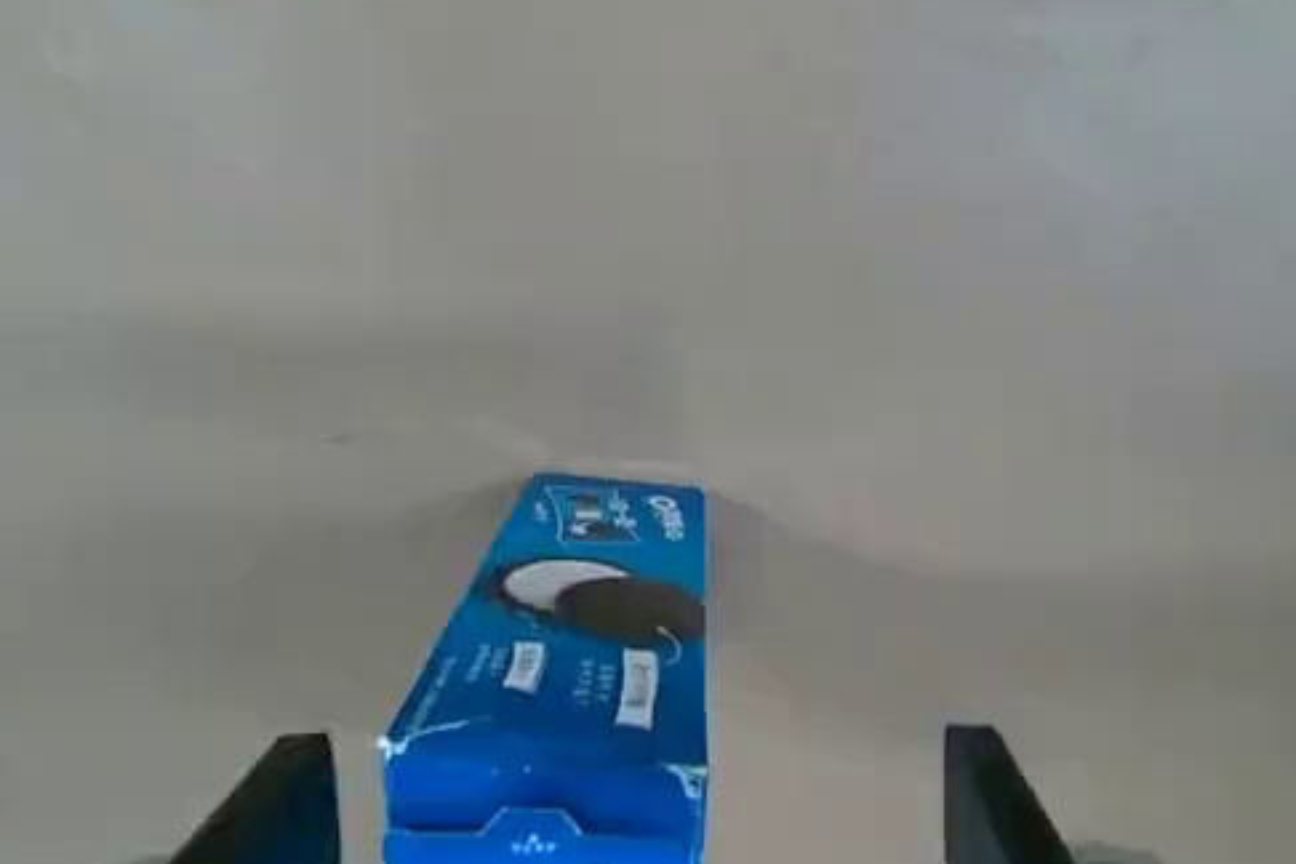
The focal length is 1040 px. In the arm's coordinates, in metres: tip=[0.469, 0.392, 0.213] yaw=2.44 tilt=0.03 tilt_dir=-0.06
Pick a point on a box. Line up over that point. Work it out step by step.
Box: pixel (548, 758)
Spot straight below the gripper: (698, 455)
Gap right in the image ≈ -0.022 m
Gap up in the image ≈ -0.019 m
Image right, in the arm's axes = (cos(yaw), sin(yaw)) = (cos(2.44), sin(2.44)) = (-0.764, 0.645)
Image up, in the arm's axes = (-sin(yaw), cos(yaw)) = (-0.645, -0.764)
Move = gap right × image right + gap up × image up = -0.022 × (-0.764, 0.645) + (-0.019) × (-0.645, -0.764) = (0.029, 0.000) m
Goal = tip + move = (0.469, 0.392) + (0.029, 0.000) = (0.498, 0.392) m
Distance to move = √(0.029² + 0.000²) = 0.029 m
Lined up before moving (within 0.02 m)? 0.029 ≥ 0.02, so no
